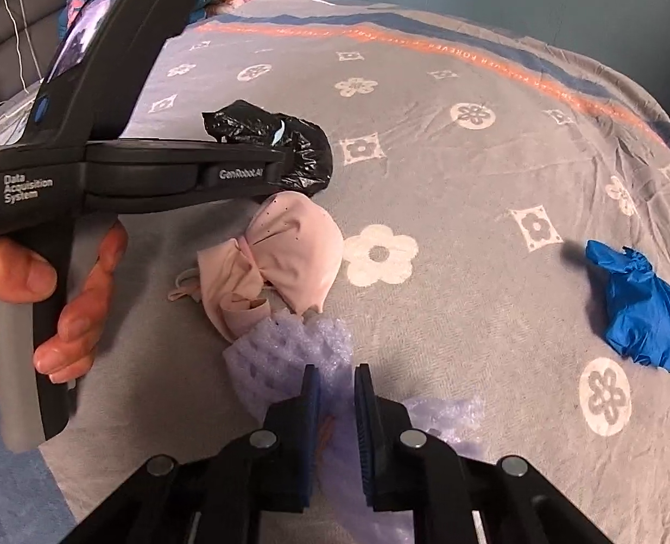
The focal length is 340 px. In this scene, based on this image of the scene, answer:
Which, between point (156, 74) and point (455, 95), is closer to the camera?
point (455, 95)

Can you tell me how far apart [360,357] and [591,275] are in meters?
0.168

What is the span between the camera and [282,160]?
136 mm

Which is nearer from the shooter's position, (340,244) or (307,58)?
(340,244)

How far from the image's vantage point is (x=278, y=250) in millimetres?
157

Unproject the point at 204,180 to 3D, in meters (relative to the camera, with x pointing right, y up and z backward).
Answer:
(-0.046, 0.033, -0.110)

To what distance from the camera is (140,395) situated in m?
0.141

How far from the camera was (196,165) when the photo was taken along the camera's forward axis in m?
0.103

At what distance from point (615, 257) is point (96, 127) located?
0.269m

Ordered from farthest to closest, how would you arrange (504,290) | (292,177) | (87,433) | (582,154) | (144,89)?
(144,89) > (582,154) > (292,177) > (504,290) > (87,433)

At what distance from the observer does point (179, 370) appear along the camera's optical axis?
0.150 m

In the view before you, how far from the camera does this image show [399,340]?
0.161 meters

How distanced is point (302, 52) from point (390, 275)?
0.413 meters

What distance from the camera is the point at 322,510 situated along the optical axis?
110 millimetres

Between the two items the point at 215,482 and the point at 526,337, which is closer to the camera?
the point at 215,482

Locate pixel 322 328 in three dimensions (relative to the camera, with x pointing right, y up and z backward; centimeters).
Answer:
(-0.6, -2.5, -14.5)

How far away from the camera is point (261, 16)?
0.616m

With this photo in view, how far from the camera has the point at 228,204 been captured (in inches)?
8.98

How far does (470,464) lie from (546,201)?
217mm

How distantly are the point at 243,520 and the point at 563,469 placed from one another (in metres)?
0.149

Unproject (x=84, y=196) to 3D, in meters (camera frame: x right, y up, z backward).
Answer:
(-0.077, 0.025, -0.080)

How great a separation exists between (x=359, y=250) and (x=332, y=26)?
556 millimetres

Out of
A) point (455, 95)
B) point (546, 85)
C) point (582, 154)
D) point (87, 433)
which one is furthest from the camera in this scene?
point (546, 85)
